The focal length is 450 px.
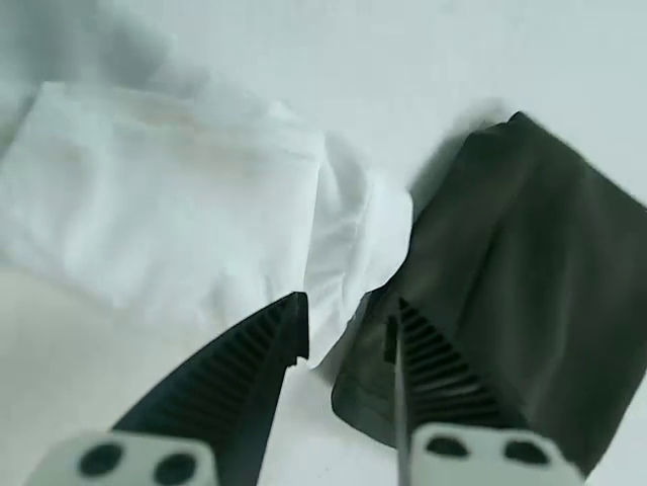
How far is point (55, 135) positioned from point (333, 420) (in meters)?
0.173

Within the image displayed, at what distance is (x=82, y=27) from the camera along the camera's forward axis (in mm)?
183

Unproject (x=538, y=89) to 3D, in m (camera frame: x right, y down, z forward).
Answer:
(0.108, -0.081, 0.241)

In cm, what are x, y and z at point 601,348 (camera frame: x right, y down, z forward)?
(13.7, 5.4, 23.3)

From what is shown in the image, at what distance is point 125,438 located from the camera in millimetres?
75

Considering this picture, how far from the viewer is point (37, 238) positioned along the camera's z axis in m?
0.182

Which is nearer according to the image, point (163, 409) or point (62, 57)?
point (163, 409)

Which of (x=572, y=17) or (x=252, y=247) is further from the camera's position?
(x=572, y=17)

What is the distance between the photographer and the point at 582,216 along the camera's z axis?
0.731ft

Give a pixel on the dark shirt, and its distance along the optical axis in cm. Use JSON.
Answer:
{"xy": [505, 285], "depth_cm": 21.5}

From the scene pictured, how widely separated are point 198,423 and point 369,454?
0.165 m

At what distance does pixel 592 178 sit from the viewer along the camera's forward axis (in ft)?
0.738

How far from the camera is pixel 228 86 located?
19.9cm

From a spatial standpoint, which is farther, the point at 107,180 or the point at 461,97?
the point at 461,97

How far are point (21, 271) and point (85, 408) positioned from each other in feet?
0.202

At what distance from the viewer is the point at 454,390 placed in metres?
0.091

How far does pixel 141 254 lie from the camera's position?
19.3 cm

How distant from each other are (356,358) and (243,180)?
94 millimetres
